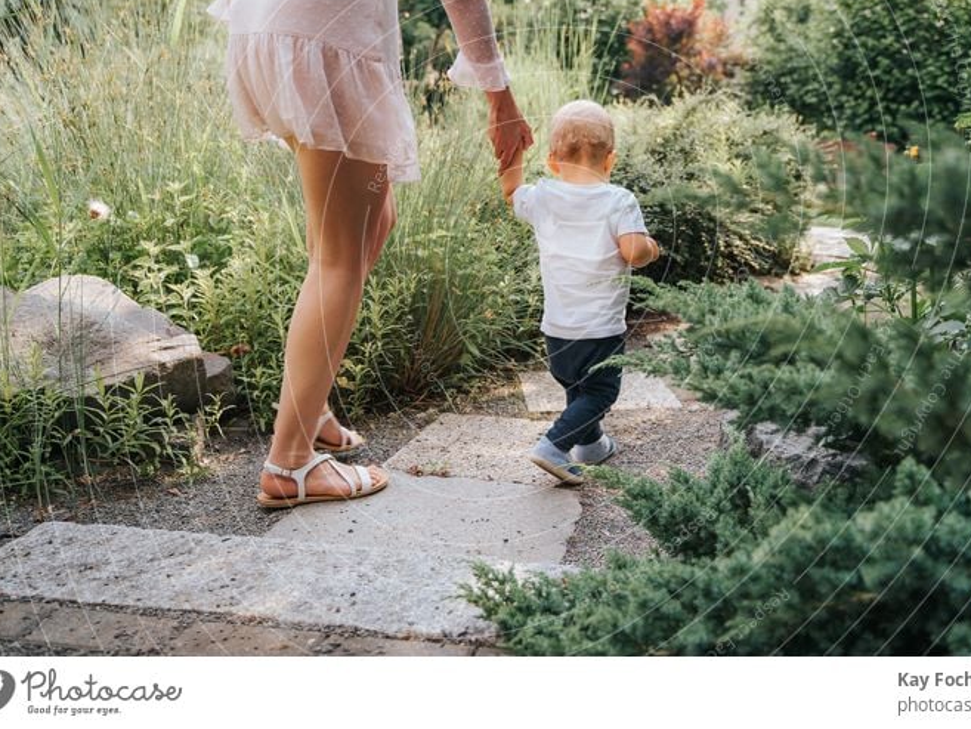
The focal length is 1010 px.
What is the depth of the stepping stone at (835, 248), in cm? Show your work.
Opposite edges: (800, 249), (867, 237)
True size ≈ 32.3 cm
Size in the image = √((867 - 800)² + (249 - 237)²) = 68 px
Distance from the camera = focal length · true size / size in the image = 1010 · 32.3 / 68 = 479.7 cm
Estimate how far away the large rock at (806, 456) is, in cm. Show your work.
Opposite edges: (759, 423), (848, 478)
True size ≈ 18.9 cm
Size in the image = √((848 - 759)² + (478 - 423)²) = 105 px
Distance from the camera = focal length · true size / size in the image = 1010 · 18.9 / 105 = 181.8 cm
